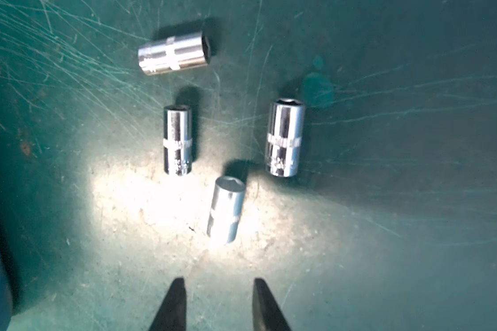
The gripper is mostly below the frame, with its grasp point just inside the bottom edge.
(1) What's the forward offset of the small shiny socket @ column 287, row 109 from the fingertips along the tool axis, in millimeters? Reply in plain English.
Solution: About 35 mm.
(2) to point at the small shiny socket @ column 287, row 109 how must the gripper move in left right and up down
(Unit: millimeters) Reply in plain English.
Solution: 26 mm to the right and 49 mm up, then it's aligned.
